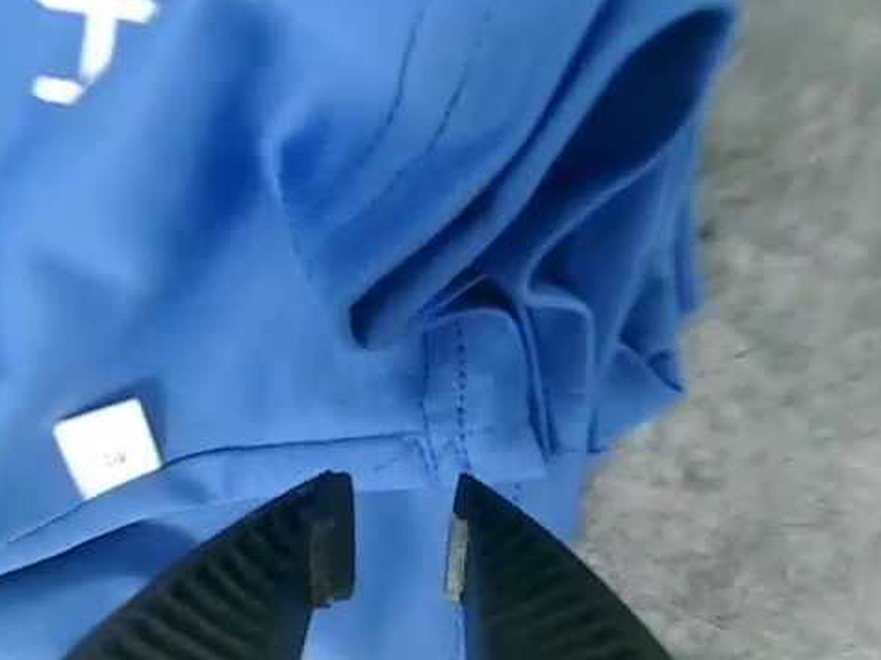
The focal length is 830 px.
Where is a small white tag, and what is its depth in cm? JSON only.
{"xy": [106, 445], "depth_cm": 16.2}
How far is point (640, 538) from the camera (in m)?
0.180
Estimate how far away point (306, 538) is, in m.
0.117
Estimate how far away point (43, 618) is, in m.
0.172
